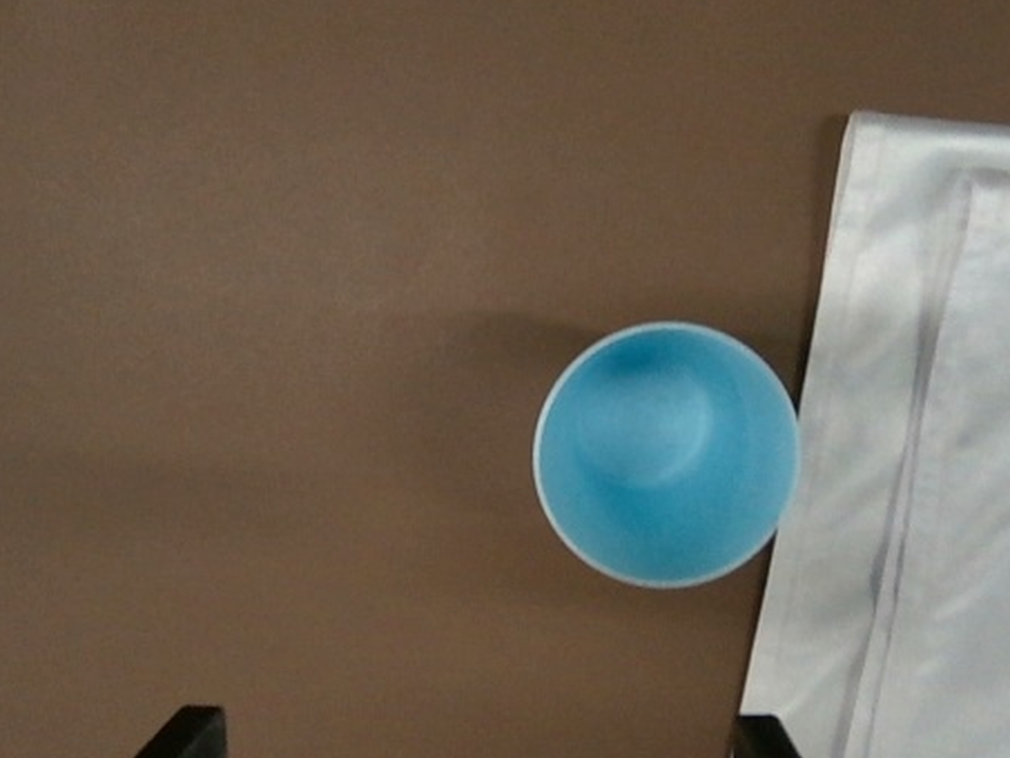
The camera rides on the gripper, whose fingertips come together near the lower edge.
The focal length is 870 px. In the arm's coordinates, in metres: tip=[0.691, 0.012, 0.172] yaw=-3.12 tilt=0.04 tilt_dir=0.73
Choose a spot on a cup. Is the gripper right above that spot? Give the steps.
Cup: pixel (663, 453)
Where the gripper would land: (522, 536)
Gap right in the picture ≈ 0.055 m
Gap up in the picture ≈ 0.032 m
Picture right, in the arm's axes = (cos(yaw), sin(yaw)) = (cos(-3.12), sin(-3.12)) = (-1.000, -0.022)
Picture up, in the arm's axes = (-sin(yaw), cos(yaw)) = (0.022, -1.000)
Move = gap right × picture right + gap up × picture up = 0.055 × (-1.000, -0.022) + 0.032 × (0.022, -1.000) = (-0.054, -0.033) m
New position = tip + move = (0.691, 0.012) + (-0.054, -0.033) = (0.637, -0.021) m
Length of the move = √((-0.054)² + (-0.033)²) = 0.063 m
Lined up (within 0.02 m)? 0.063 ≥ 0.02, so no
